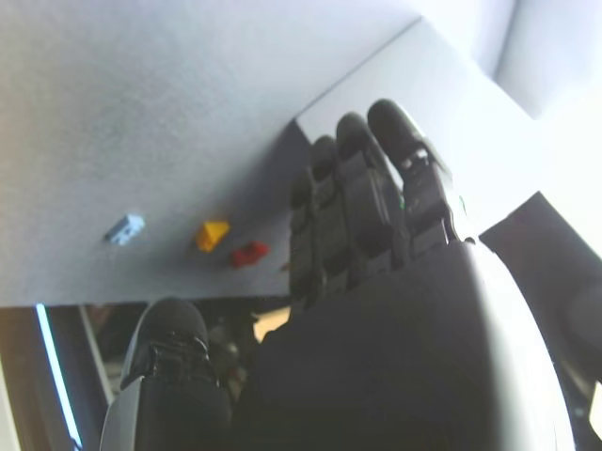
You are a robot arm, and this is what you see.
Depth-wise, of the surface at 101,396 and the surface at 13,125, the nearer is the surface at 13,125.
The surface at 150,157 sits 24cm from the camera.
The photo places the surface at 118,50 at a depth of 17cm.
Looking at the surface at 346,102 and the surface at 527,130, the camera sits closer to the surface at 527,130.
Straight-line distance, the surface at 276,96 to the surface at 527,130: 19cm.
